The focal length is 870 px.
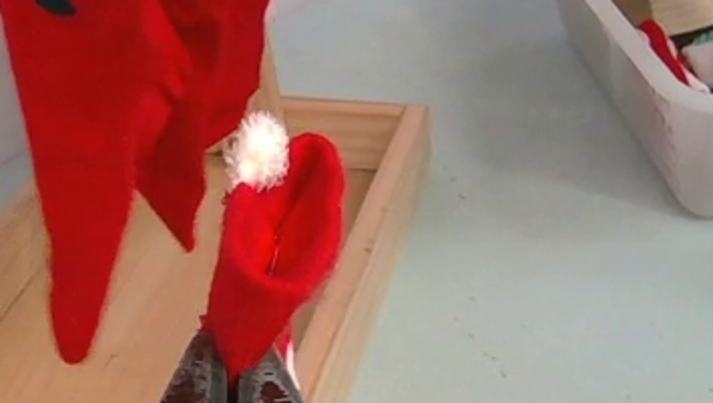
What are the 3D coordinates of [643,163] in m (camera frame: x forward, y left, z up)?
(0.607, -0.189, 0.025)

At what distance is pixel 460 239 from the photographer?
553mm

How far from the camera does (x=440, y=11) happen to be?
0.813m

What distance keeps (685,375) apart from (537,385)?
0.242 ft

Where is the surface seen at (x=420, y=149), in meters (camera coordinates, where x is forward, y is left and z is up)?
(0.572, -0.039, 0.033)

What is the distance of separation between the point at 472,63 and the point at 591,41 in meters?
0.106

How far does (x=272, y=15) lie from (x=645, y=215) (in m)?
0.414

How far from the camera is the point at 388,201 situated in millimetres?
505

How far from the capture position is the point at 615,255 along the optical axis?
0.535 metres

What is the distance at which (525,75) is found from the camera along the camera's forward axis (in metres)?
0.713

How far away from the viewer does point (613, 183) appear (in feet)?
1.936

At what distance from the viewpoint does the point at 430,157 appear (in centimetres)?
62.9

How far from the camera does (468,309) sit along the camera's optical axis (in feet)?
1.648

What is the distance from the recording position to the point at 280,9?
2.732 feet

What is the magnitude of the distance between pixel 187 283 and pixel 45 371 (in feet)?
0.339

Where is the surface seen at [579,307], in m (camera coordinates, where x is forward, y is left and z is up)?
(0.501, -0.123, -0.060)

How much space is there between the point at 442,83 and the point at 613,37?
194mm
